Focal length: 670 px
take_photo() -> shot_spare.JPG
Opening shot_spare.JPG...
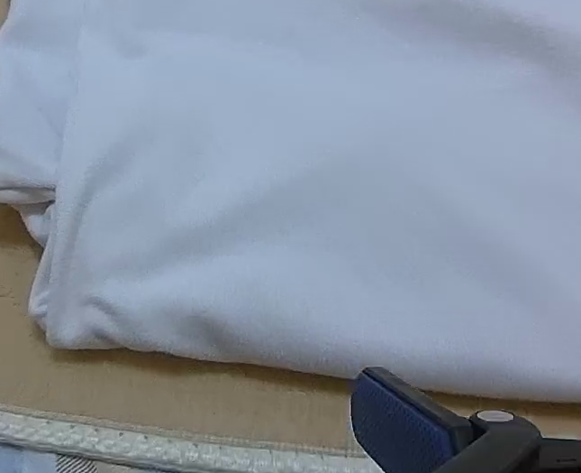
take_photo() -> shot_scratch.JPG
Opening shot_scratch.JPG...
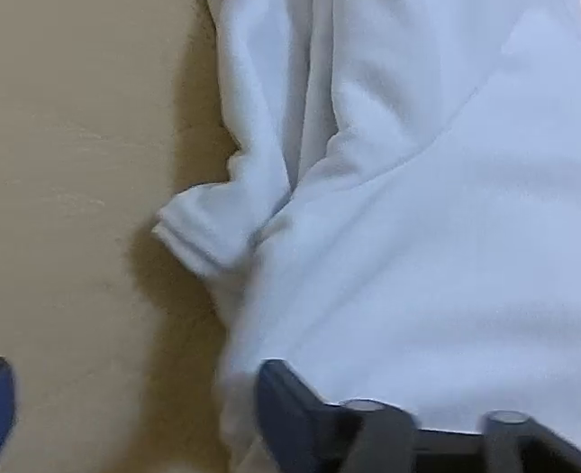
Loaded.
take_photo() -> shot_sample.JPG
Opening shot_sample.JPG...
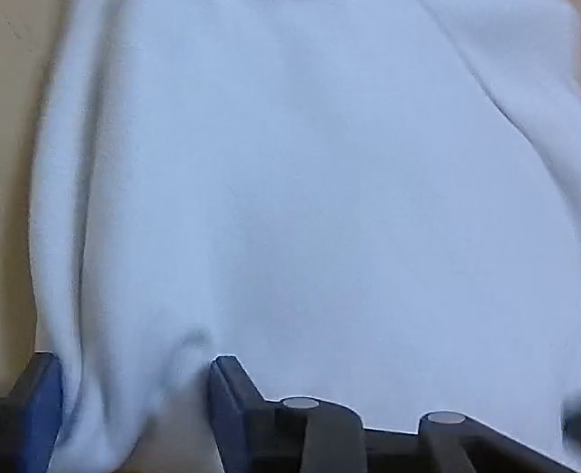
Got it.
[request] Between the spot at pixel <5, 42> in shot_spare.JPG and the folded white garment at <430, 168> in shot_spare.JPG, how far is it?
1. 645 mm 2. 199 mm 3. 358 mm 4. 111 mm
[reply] 2. 199 mm
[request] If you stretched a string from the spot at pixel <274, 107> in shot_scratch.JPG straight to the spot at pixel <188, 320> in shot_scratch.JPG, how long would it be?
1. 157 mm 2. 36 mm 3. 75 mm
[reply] 3. 75 mm
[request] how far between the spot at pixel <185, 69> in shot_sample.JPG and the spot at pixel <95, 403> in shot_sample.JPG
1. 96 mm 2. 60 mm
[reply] 1. 96 mm
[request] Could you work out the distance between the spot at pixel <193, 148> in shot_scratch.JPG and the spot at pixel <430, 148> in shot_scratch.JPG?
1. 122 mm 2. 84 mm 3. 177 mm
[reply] 2. 84 mm
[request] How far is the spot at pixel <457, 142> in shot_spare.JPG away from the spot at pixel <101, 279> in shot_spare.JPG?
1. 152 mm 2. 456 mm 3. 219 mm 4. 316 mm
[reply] 1. 152 mm
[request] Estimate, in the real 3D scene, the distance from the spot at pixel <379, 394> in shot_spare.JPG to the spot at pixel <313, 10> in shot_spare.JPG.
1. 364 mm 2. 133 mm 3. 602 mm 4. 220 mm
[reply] 4. 220 mm
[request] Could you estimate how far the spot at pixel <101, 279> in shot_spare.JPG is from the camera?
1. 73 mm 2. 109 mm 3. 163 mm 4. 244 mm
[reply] 4. 244 mm
